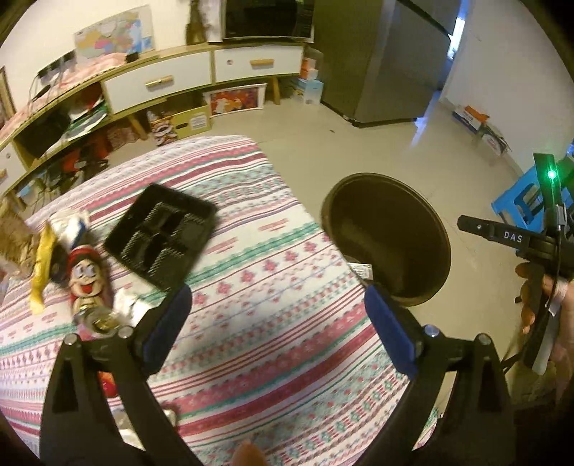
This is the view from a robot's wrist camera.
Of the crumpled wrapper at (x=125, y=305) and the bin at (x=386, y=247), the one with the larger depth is the bin.
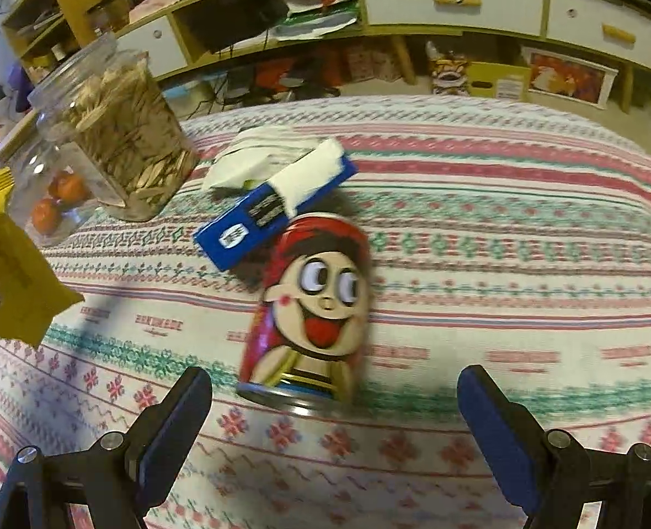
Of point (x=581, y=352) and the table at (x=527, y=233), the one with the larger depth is the table at (x=527, y=233).
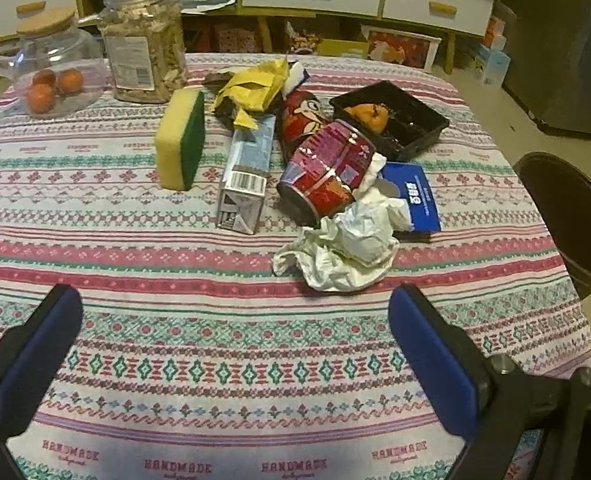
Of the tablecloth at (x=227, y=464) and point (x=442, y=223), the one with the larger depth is point (x=442, y=223).
